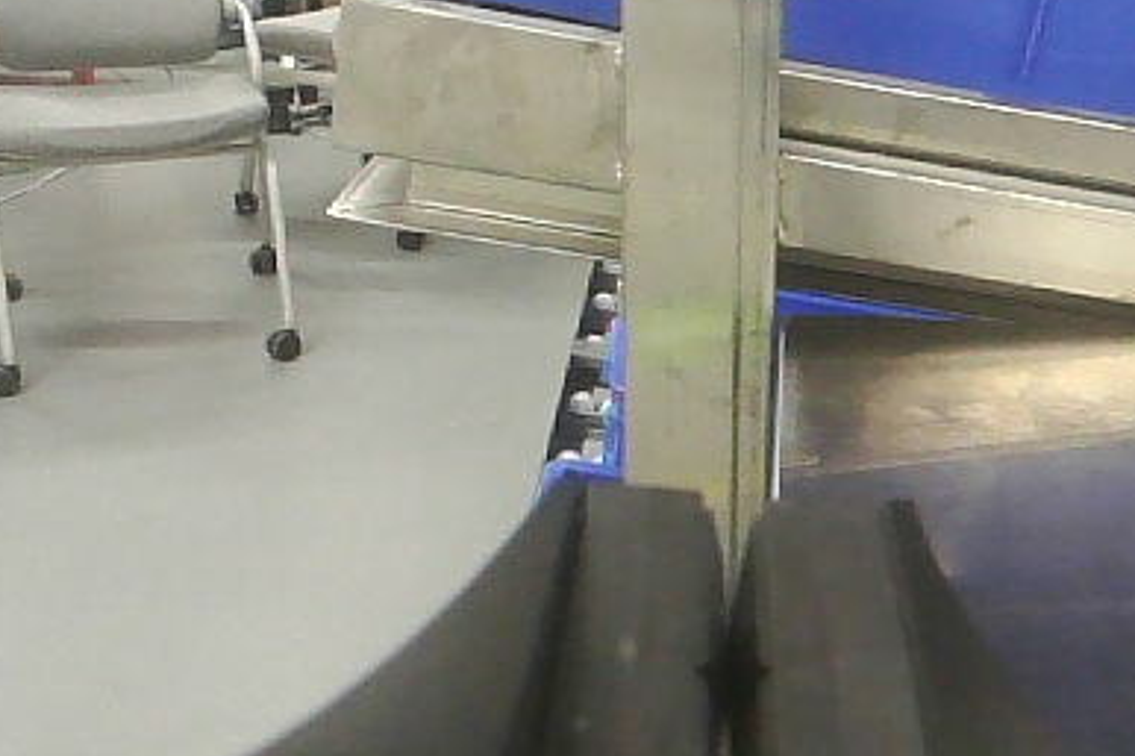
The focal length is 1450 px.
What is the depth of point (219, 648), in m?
1.72
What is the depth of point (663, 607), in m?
0.10
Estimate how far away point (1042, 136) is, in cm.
63.4
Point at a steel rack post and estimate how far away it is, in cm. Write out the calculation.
Location: (707, 45)
Edge pixels: (624, 83), (777, 83)
Span in the image = 777 - 624 = 153 px
True span ≈ 6.0 cm
Distance from the camera = focal length * true span / span in the image = 1450 * 6.0 / 153 = 56.9 cm
